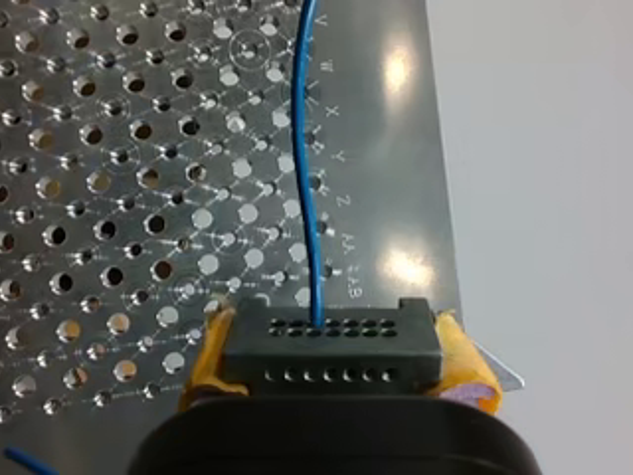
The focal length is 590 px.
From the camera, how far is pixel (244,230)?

26.0 centimetres.

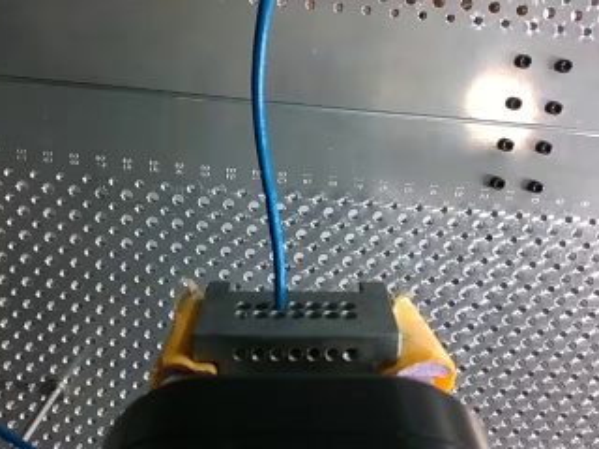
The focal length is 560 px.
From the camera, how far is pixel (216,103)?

42.2 centimetres.

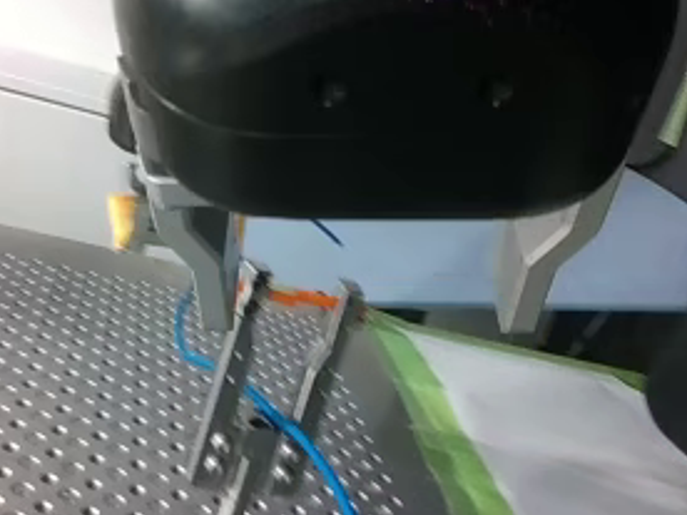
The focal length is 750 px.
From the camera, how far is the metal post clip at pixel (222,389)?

19.4 centimetres.

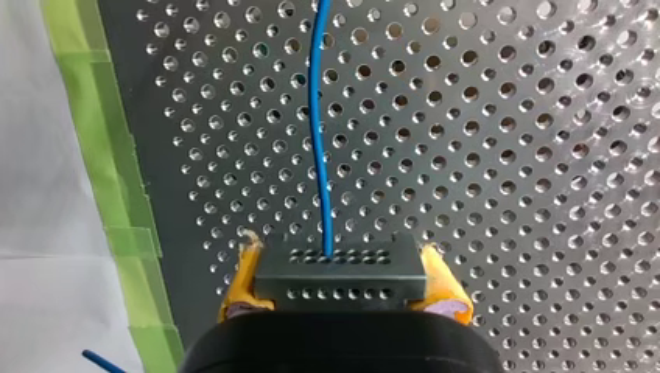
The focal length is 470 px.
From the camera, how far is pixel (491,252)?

31.1 centimetres.

